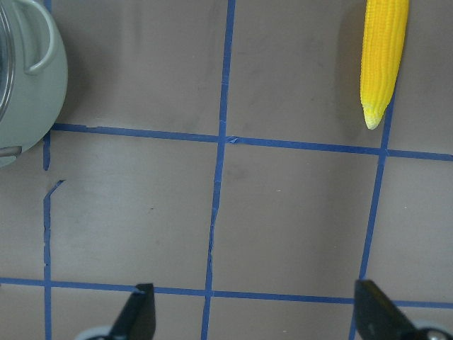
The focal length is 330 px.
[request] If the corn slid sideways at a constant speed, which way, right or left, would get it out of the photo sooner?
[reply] right
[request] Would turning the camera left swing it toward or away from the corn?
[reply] away from
